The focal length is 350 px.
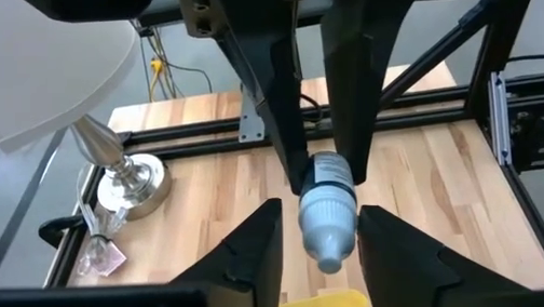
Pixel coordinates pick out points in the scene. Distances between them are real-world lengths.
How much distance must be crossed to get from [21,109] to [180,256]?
0.31 m

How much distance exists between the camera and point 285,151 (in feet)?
0.39

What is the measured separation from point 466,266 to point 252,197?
0.56 meters

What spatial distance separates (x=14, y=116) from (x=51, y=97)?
1.52 inches

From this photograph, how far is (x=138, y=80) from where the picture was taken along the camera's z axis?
1.93 m

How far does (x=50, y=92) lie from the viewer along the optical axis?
0.39 metres

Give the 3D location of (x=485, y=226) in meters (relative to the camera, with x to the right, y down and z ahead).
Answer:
(0.316, 0.108, 0.497)

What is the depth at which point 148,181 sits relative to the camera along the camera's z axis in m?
0.65

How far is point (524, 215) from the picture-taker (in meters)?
0.49

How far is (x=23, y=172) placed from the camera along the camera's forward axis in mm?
2128

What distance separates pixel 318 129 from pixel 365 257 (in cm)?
57.3

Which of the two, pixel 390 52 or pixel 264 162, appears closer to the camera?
pixel 390 52

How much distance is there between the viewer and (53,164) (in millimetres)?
2125

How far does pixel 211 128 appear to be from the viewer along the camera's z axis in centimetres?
72.5

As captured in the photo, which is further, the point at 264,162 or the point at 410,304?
the point at 264,162

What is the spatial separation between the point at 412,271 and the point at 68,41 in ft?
1.43

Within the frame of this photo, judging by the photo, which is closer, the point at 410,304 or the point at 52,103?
the point at 410,304

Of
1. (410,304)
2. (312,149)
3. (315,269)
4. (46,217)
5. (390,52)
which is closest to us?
(410,304)

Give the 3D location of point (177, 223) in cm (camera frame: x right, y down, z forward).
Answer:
(-16.2, 12.0, 61.3)

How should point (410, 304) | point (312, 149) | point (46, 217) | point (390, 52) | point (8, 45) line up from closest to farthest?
1. point (410, 304)
2. point (390, 52)
3. point (8, 45)
4. point (312, 149)
5. point (46, 217)

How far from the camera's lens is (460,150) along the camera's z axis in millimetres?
590

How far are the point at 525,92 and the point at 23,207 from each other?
2.29m

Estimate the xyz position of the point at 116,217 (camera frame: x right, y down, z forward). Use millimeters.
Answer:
(-268, 111, 616)
